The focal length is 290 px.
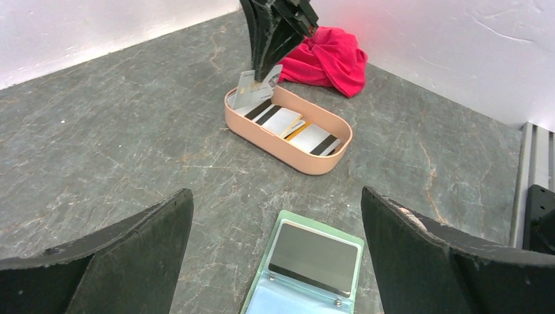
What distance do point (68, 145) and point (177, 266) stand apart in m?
0.359

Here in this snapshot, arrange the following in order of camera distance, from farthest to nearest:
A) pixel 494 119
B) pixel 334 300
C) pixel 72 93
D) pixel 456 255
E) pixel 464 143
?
1. pixel 494 119
2. pixel 464 143
3. pixel 72 93
4. pixel 334 300
5. pixel 456 255

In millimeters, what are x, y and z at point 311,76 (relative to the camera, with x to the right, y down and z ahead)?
(63, -149, 543)

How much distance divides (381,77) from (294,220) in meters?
0.433

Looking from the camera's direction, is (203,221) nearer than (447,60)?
Yes

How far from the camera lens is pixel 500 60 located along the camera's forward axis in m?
0.560

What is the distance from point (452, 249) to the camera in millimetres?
72

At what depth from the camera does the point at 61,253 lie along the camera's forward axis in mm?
72

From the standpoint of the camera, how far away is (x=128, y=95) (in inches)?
18.62

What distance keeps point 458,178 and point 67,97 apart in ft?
2.006

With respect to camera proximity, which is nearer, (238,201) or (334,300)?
(334,300)

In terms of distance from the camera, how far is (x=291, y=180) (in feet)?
1.305

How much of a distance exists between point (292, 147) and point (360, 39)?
0.446 m

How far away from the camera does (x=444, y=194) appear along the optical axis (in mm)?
418

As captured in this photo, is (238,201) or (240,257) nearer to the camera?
(240,257)

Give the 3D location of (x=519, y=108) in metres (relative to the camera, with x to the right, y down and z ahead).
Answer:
(0.488, -0.098, 0.584)

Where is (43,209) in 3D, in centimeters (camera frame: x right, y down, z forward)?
(-25.7, 5.8, 32.1)

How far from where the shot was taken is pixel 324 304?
285 millimetres

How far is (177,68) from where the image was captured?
1.793 feet

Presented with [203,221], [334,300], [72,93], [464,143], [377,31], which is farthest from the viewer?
[377,31]

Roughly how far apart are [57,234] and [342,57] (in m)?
0.480

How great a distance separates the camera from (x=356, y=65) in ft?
1.801

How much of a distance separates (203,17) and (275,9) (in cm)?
48.7
